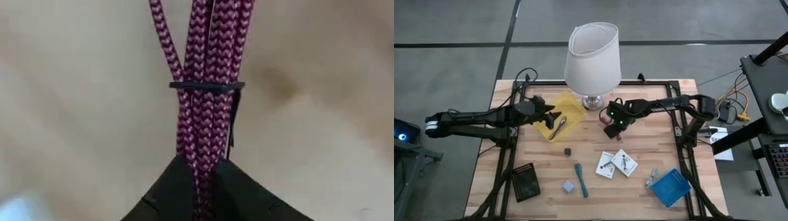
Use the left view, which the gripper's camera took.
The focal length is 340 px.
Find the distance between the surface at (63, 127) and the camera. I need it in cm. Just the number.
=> 16.9
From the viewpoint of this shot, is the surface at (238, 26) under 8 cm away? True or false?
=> False
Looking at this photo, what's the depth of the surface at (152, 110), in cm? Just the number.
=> 15.4
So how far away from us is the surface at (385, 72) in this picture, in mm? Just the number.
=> 126
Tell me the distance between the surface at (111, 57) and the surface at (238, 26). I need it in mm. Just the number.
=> 75
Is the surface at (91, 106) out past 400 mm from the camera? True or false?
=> False
